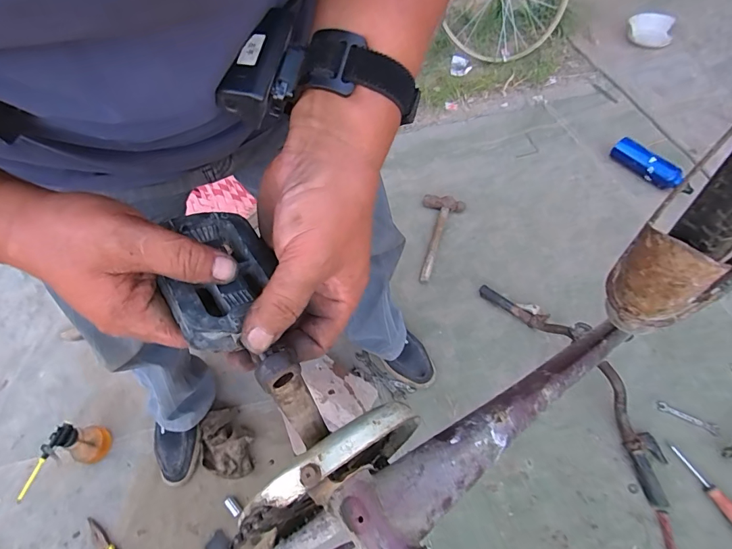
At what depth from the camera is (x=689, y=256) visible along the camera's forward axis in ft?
0.915

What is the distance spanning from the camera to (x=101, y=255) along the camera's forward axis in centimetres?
20.2

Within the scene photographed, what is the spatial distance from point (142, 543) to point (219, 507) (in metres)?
0.170

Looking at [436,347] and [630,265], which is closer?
[630,265]

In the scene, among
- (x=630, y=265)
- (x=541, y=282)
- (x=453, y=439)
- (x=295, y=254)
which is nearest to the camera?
(x=295, y=254)

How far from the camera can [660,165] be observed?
1.248 meters

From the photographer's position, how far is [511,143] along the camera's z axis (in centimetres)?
147.2

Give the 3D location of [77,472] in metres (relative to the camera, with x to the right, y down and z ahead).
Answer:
(-0.663, 0.455, 0.891)

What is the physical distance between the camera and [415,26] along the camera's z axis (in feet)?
0.778

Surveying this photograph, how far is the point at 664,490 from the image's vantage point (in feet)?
2.767

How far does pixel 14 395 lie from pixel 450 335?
3.710ft

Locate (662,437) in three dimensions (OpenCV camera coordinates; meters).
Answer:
(0.599, 0.332, 0.886)

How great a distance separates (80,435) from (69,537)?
0.673ft

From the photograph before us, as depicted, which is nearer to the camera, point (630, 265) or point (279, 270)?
point (279, 270)

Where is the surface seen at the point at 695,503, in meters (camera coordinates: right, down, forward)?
(0.616, 0.432, 0.826)

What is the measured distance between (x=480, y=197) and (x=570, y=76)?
2.310ft

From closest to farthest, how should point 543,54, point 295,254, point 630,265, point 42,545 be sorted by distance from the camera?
point 295,254, point 630,265, point 42,545, point 543,54

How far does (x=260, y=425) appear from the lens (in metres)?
0.934

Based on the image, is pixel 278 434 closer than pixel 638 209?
Yes

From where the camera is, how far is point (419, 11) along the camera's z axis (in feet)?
0.778

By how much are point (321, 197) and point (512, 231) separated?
44.04 inches

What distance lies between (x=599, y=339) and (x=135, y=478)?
96.6 cm

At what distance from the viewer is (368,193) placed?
0.780 feet
